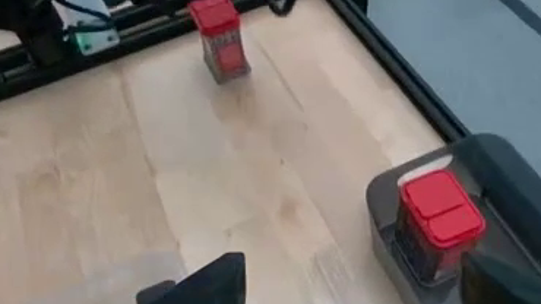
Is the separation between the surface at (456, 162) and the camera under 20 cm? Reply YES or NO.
NO
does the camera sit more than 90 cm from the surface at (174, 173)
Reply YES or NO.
NO
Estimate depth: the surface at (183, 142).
55.1 cm
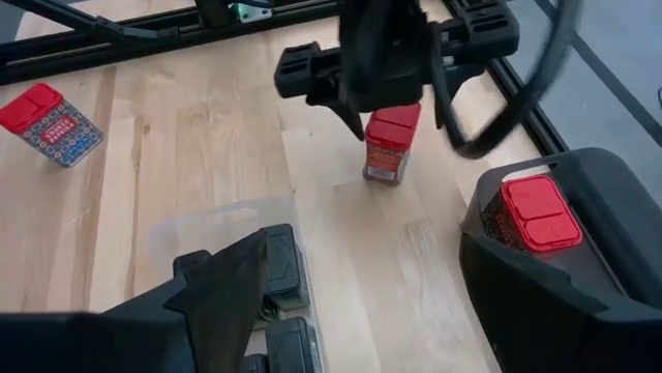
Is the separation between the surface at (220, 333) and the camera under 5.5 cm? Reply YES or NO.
NO
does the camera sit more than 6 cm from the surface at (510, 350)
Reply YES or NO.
YES
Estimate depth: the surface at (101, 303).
35.0 cm
